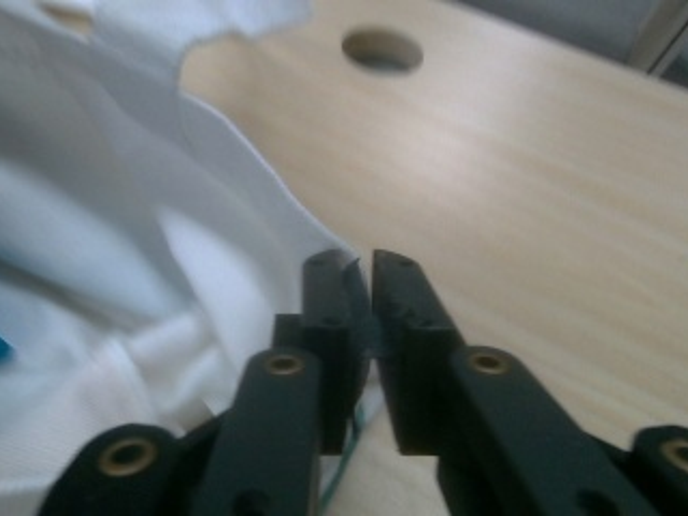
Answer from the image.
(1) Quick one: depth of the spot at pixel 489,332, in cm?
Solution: The depth is 20.5 cm.
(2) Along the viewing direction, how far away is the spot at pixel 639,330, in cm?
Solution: Somewhere near 21.8 cm.
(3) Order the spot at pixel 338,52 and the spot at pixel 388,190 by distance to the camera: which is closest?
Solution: the spot at pixel 388,190
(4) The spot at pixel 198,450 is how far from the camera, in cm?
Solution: The camera is 6.2 cm from the spot at pixel 198,450.
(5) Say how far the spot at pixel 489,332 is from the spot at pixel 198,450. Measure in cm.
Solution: It comes to 16.4 cm.
